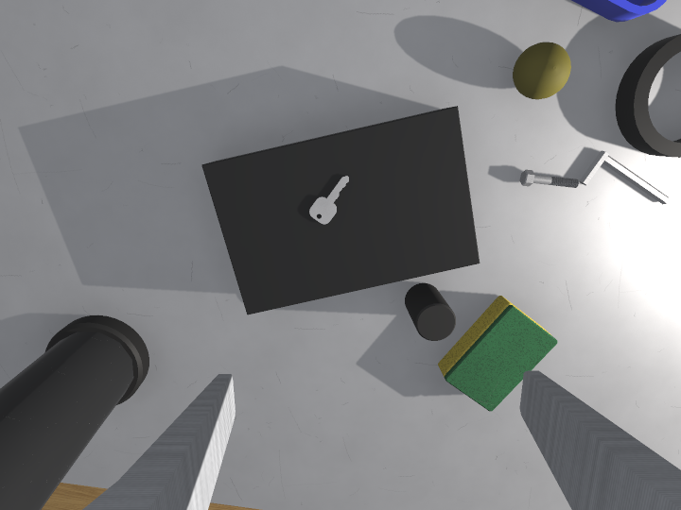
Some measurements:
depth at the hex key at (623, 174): 398 millimetres.
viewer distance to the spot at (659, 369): 462 millimetres.
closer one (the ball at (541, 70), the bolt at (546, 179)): The ball.
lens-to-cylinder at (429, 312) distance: 374 millimetres.
